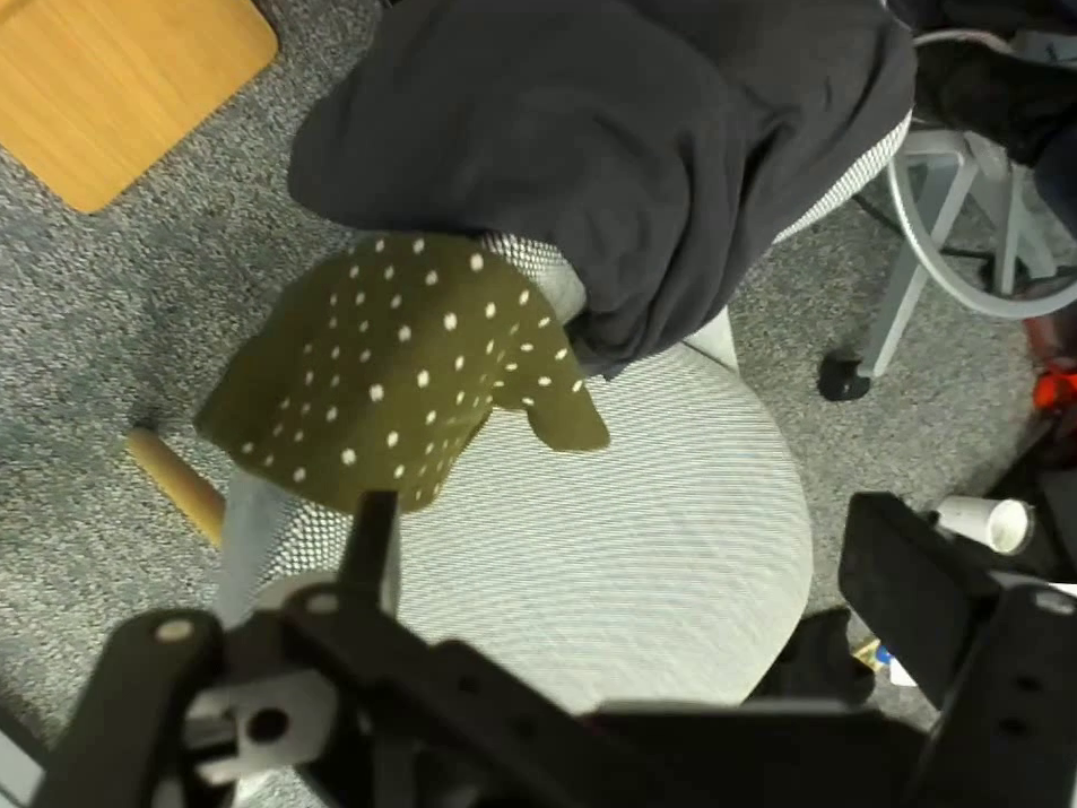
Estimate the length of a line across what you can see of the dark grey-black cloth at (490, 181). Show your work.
Actual size ~ 20.3 cm
Opposite edges: (288, 181), (835, 181)
Size in pixels = 835 - 288 = 547 px
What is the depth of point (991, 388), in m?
1.578
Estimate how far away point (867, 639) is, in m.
1.555
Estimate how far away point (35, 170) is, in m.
0.862
